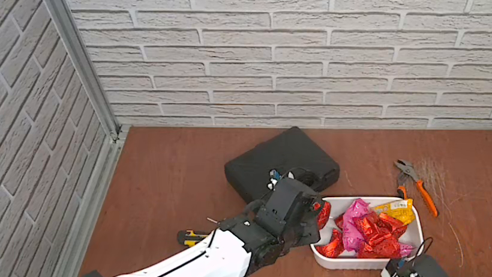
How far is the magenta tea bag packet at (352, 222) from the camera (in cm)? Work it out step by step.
Endpoints: (346, 247), (359, 198)
Physical size ≈ 11.4 cm
Size in the image = √((359 − 346)² + (247 − 198)²) = 51 px
Focal length ≈ 430 px
Depth = focal length × physical size ÷ size in the image = 430 × 11.4 ÷ 51 = 96.1 cm
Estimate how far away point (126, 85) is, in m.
1.160
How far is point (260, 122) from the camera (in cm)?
125.1
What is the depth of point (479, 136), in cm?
123.8
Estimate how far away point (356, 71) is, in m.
1.126
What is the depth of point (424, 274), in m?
0.672
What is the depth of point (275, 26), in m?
1.026
